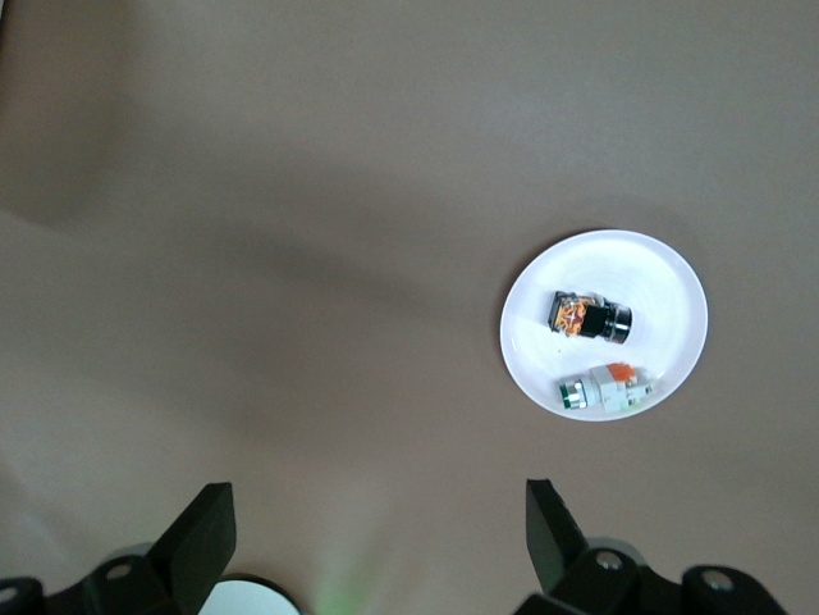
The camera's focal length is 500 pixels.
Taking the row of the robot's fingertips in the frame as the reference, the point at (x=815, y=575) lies below it.
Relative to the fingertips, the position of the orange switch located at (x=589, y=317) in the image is higher.
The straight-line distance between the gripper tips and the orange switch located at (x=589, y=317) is 32.1 centimeters.
